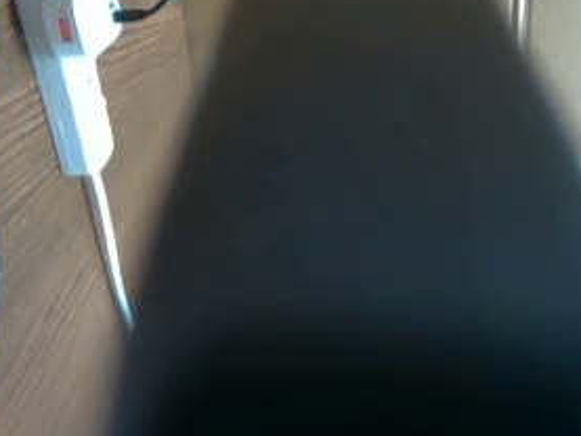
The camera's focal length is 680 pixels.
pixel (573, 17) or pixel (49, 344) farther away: Pixel (573, 17).
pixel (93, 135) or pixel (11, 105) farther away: Pixel (93, 135).
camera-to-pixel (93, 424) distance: 620 mm.
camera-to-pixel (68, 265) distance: 579 mm.
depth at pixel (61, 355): 566 mm.
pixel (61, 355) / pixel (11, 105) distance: 202 mm.
